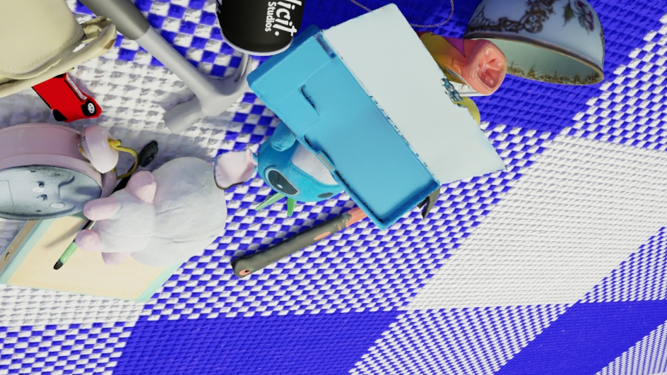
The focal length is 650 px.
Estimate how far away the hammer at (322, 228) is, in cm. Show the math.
Opposite edges: (231, 263), (438, 196)
Physical size across the view ~ 31.9 cm
Size in pixels = sqrt((438 - 231)**2 + (263 - 196)**2) = 218 px
Distance from the camera = focal length * physical size / size in pixels = 650 * 31.9 / 218 = 95.1 cm
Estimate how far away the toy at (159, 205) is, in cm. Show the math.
Opposite edges: (77, 247), (216, 183)
Physical size across the view ~ 17.2 cm
Size in pixels = sqrt((216 - 77)**2 + (247 - 183)**2) = 153 px
Distance from the camera = focal length * physical size / size in pixels = 650 * 17.2 / 153 = 73.1 cm
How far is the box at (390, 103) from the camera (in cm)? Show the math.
Opposite edges: (309, 28), (427, 198)
Physical size across the view ~ 21.7 cm
Size in pixels = sqrt((427 - 309)**2 + (198 - 28)**2) = 207 px
Distance from the camera = focal length * physical size / size in pixels = 650 * 21.7 / 207 = 68.1 cm
